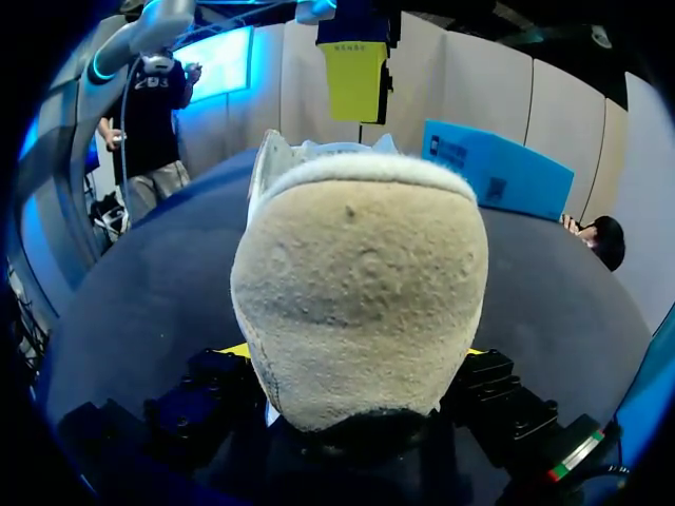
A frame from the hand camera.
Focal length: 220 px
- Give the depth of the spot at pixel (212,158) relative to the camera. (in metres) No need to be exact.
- 1.6 meters
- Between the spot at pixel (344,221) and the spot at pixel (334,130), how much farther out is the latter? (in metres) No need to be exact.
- 1.4 meters
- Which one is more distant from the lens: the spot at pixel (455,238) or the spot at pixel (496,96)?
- The spot at pixel (496,96)
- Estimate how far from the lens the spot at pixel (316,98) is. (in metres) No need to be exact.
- 1.4 meters
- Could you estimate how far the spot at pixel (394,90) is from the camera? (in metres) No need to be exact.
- 1.3 meters
